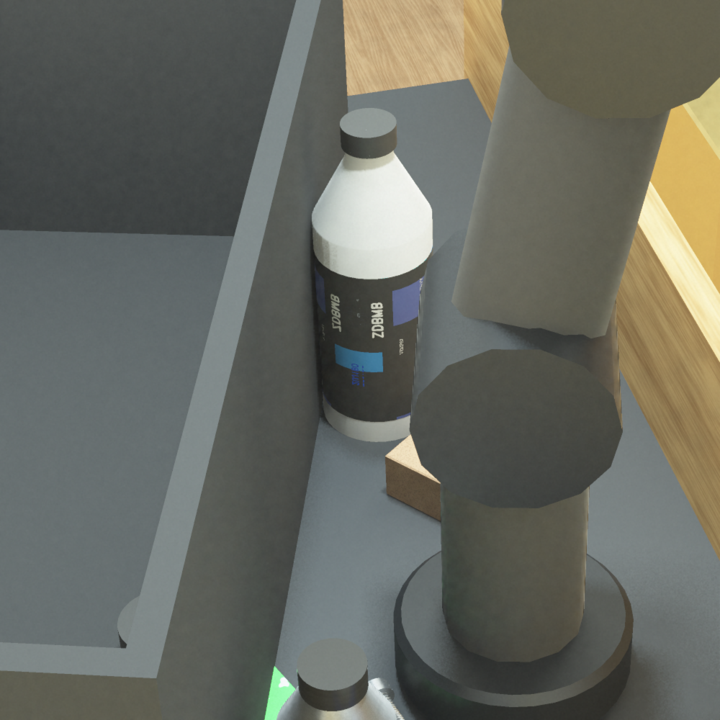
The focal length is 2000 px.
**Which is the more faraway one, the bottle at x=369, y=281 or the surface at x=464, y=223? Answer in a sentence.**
The surface at x=464, y=223 is further.

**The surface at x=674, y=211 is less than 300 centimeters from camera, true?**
yes

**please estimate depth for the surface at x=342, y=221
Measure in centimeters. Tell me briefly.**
107.0 centimeters.

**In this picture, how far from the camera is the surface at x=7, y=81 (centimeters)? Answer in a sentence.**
I'd estimate 125.9 centimeters.

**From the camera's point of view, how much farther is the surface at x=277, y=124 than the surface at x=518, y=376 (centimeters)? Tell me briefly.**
by 17.2 centimeters

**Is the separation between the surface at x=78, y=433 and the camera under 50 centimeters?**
no

